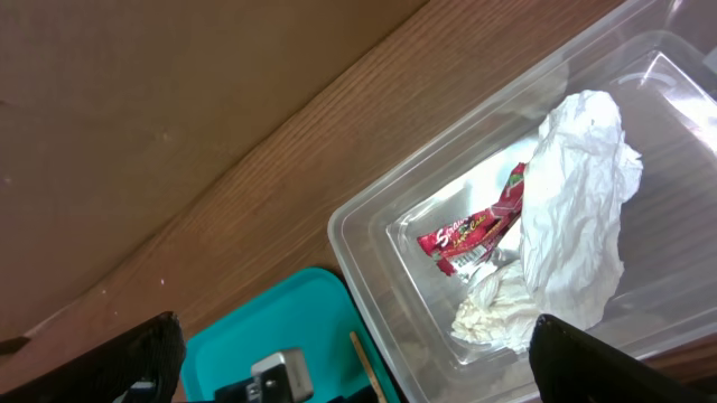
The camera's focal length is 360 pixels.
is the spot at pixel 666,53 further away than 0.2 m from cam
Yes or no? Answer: yes
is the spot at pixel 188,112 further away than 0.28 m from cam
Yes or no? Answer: yes
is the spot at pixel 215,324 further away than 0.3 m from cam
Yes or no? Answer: yes
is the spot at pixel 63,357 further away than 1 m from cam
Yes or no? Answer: no
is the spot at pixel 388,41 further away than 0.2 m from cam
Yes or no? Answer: yes
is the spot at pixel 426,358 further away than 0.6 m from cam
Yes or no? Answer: no
